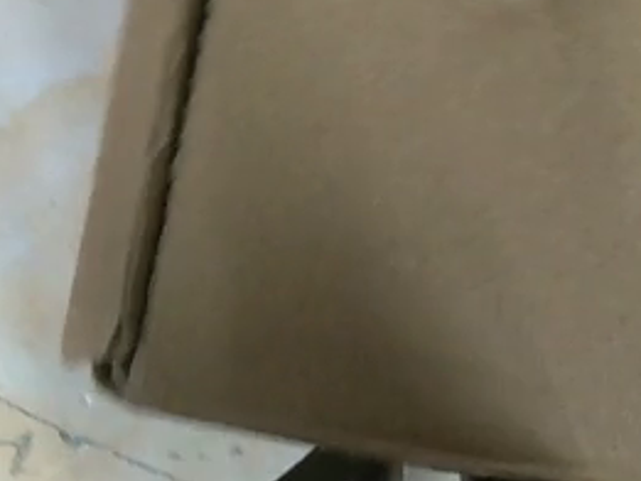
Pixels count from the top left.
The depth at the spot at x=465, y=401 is 13.5 cm.
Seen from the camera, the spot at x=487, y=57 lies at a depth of 13.7 cm.
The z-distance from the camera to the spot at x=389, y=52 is 13.8 cm.
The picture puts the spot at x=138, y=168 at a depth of 14.6 cm.
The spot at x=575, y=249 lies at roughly 13.6 cm from the camera.
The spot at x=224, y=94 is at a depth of 14.3 cm.
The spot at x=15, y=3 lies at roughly 14.2 cm from the camera.
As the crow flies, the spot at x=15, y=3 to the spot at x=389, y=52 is 5.3 cm.
